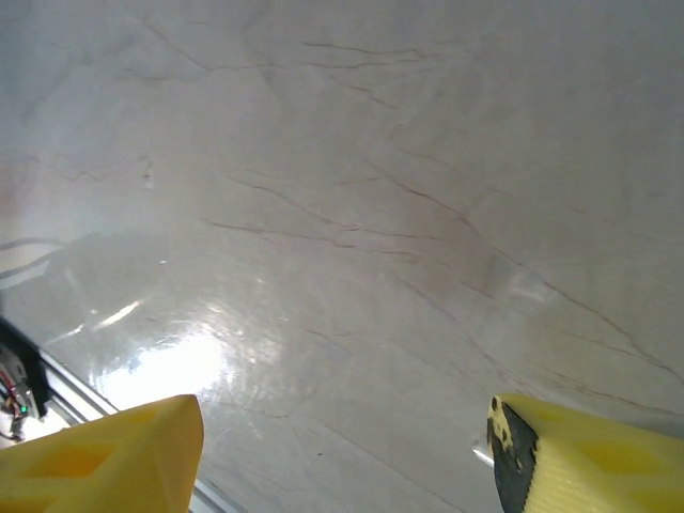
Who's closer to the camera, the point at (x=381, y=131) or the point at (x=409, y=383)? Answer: The point at (x=381, y=131)
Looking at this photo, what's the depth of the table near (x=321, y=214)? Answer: 11.9cm
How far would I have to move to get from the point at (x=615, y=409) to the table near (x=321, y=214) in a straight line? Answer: 8.5cm
